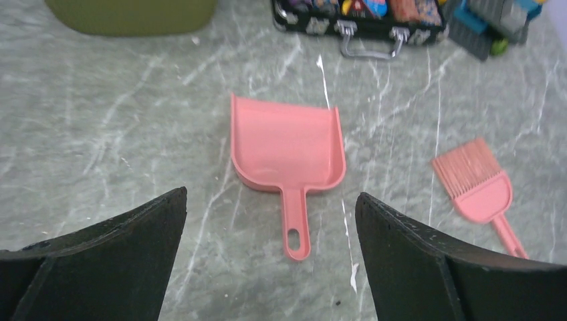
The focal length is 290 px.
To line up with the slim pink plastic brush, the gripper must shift right.
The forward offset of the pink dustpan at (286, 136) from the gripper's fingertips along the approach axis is 18 centimeters.
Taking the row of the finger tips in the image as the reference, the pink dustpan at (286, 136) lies above it.
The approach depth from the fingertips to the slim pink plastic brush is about 18 centimeters.
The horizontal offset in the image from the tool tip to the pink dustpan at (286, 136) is 1 centimeter to the right.
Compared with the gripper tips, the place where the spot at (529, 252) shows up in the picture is lower.
